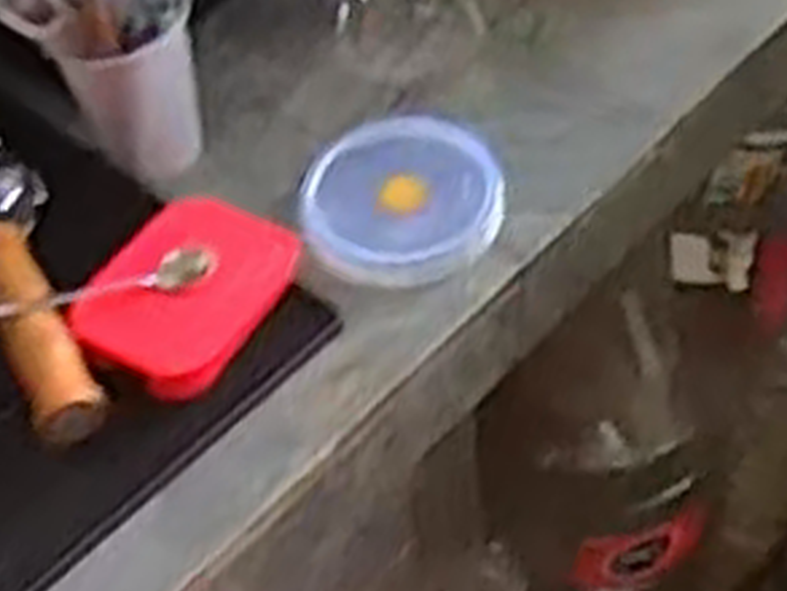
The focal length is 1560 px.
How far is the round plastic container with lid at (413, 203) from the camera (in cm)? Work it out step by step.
Endpoints: (295, 206), (506, 204)
Physical size: about 12.5 cm
Size in pixels = sqrt((506 - 295)^2 + (206 - 204)^2) = 211 px
Distance = focal length * physical size / size in pixels = 1560 * 12.5 / 211 = 92.4 cm
